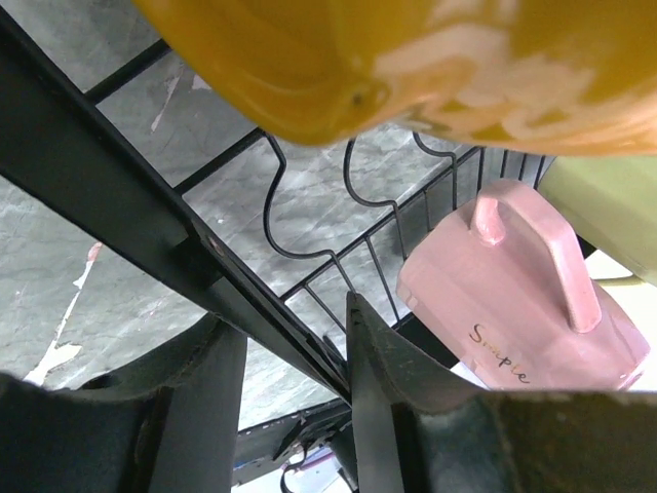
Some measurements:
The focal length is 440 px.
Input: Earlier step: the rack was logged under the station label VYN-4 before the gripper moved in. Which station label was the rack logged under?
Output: VYN-4
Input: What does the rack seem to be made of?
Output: Black-coated metal
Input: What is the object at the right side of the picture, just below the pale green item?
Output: It is a mug with a handle and a word written on its side.
Input: What depth would a depth sensor at the camera report for the point at <655, 232>? I need it in centimetres.
Output: 24.3 centimeters
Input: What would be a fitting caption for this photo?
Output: A gripper's wrist camera looks past a black wire rack holding colourful glazed cups.
